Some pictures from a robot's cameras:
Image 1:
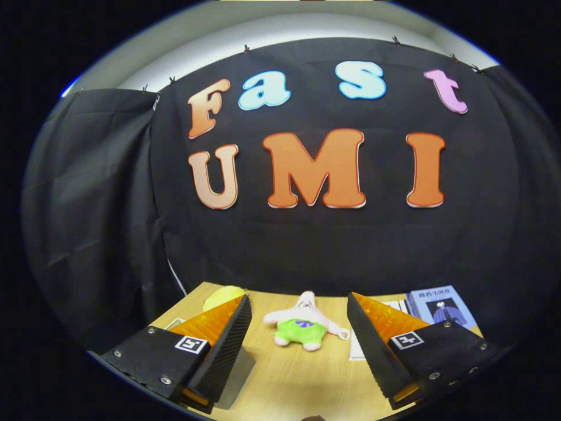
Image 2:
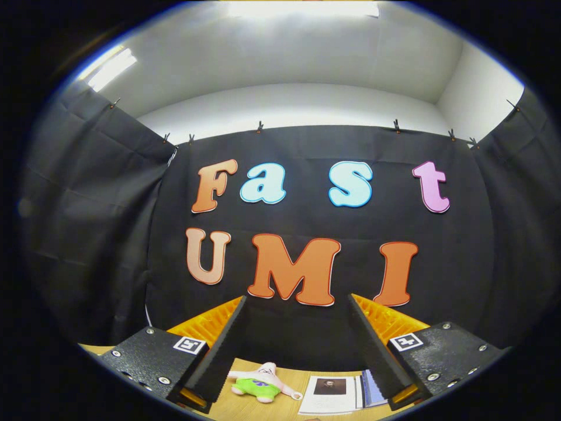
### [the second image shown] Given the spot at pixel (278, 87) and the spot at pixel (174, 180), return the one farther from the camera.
The spot at pixel (278, 87).

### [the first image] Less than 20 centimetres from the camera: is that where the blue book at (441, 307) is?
No.

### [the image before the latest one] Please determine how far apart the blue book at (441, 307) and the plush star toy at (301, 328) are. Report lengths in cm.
About 40.4 centimetres.

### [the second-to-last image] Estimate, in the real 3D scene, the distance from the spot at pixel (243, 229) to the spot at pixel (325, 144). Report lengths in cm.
About 51.3 centimetres.

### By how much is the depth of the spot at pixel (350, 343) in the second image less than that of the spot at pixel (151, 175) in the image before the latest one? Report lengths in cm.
36.3 centimetres.

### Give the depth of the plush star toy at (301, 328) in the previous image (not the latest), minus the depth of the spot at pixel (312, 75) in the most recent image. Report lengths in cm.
-132.8 centimetres.

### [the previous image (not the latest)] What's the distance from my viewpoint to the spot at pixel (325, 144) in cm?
About 62.2 centimetres.

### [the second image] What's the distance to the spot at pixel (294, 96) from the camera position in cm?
About 181.3 centimetres.

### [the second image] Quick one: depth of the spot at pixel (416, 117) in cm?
About 153.0 centimetres.

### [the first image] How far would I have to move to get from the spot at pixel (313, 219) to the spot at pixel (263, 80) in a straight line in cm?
About 71.6 centimetres.

